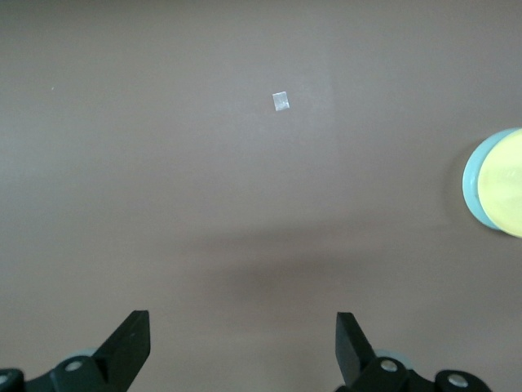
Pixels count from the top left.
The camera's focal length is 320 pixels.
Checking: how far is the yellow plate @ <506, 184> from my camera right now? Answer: around 518mm
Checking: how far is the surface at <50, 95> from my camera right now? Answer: around 578mm
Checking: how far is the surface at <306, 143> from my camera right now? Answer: around 563mm
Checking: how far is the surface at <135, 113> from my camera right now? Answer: around 574mm
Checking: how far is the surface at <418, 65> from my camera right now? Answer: around 536mm
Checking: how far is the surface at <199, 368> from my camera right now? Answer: around 632mm
